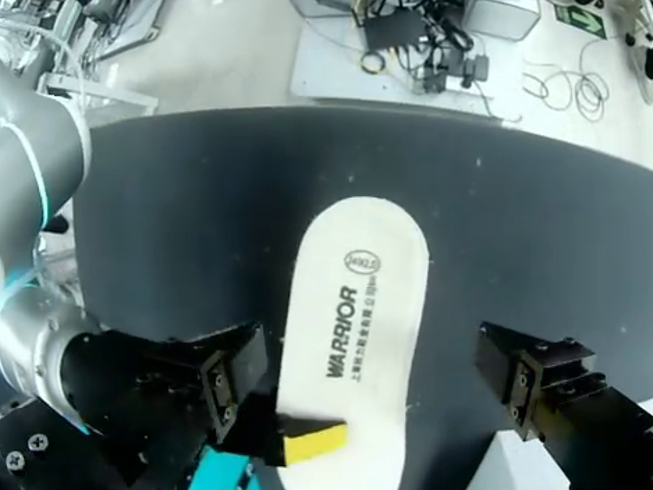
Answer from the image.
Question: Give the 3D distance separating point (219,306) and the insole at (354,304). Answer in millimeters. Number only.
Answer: 260

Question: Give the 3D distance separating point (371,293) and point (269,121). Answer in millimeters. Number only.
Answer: 228

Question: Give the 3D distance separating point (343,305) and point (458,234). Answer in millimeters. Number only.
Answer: 171

